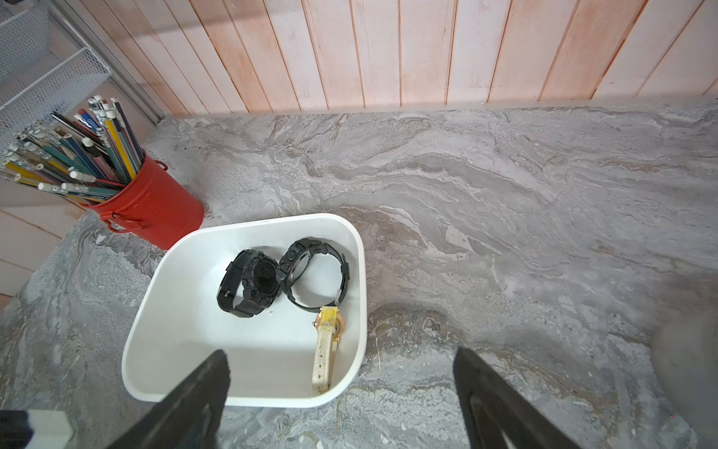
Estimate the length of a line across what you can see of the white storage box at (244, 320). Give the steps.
Physical span ≈ 18.1 cm
Edges: (244, 223), (244, 405)
Span in the image = 405 - 223 = 182 px
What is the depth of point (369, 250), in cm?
31.9
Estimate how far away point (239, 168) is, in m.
0.466
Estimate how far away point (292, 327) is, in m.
0.292
